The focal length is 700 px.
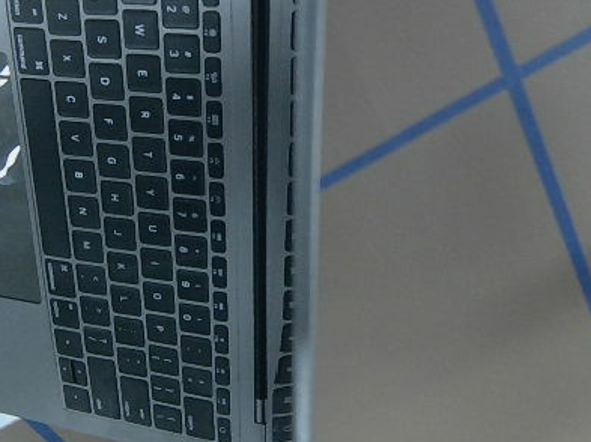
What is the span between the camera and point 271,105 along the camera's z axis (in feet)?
0.94

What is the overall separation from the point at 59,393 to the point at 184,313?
103mm

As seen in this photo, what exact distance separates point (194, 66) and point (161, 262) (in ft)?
0.33

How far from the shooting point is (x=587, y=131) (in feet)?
1.53

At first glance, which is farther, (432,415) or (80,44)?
(432,415)

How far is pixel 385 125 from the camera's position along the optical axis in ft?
1.44

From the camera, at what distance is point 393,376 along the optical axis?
551mm

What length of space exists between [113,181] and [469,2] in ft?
0.76

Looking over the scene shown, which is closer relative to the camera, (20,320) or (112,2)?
(112,2)

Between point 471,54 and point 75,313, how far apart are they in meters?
0.27

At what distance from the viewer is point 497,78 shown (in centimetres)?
43.6

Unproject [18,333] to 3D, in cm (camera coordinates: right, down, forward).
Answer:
(-15.1, 6.1, 37.5)

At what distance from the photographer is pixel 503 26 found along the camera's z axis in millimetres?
418

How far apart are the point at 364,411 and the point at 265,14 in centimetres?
38.1

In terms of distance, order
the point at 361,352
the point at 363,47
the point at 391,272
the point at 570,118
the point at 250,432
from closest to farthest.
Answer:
the point at 250,432 → the point at 363,47 → the point at 570,118 → the point at 391,272 → the point at 361,352

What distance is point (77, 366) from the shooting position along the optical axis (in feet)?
1.23

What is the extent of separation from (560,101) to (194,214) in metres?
0.26

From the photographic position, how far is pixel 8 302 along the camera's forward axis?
1.205ft

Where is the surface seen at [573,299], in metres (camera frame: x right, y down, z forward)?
(0.207, 0.058, 0.543)

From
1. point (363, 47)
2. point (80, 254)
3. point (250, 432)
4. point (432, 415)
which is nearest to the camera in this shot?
point (80, 254)

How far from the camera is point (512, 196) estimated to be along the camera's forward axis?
48.4 centimetres

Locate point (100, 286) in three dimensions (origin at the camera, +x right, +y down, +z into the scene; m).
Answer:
(-0.098, 0.033, 0.347)

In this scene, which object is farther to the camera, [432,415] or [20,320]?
[432,415]
